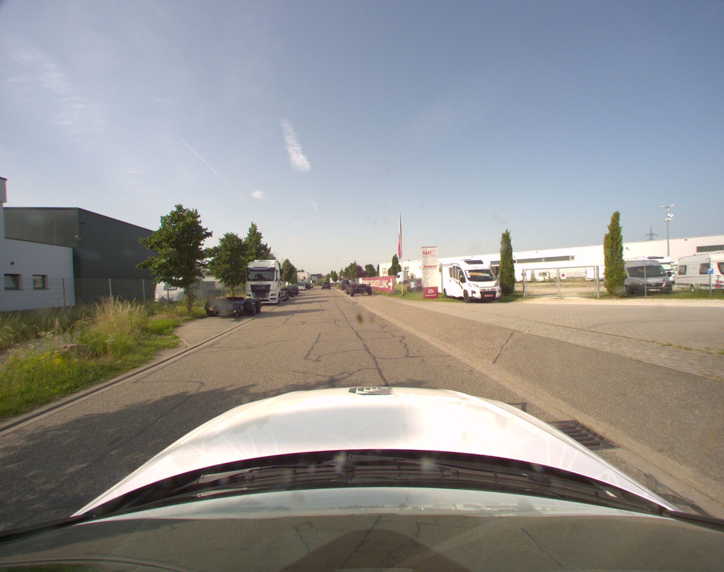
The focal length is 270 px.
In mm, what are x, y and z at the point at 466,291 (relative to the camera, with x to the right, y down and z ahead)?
(6269, 420, 17165)

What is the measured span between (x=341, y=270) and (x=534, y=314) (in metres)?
52.7

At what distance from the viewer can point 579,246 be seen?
6702 centimetres

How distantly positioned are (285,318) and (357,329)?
5683 millimetres

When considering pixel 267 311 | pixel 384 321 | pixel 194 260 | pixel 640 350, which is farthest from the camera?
pixel 267 311

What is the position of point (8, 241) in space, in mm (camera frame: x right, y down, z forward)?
(-24538, -2902, 18527)

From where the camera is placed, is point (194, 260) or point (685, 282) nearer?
point (194, 260)

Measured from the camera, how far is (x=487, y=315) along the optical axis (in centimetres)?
1083

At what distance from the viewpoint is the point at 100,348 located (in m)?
6.32

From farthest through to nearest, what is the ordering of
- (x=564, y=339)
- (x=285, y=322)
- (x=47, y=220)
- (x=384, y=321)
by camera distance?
(x=47, y=220), (x=285, y=322), (x=384, y=321), (x=564, y=339)

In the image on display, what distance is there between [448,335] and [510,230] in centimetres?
1618

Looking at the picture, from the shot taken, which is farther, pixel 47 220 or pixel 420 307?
pixel 47 220

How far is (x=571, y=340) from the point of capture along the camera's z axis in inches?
241

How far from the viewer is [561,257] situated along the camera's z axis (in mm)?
69370

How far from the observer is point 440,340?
282 inches

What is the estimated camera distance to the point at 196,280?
46.9ft

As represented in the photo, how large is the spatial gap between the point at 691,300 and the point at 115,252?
43959 mm

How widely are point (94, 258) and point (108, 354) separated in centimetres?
2757

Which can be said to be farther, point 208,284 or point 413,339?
point 208,284

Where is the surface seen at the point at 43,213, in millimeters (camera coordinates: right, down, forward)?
(-27434, -5959, 22954)

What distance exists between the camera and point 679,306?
36.8ft

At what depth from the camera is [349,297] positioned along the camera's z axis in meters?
30.3

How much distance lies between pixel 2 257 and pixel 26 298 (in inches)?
120
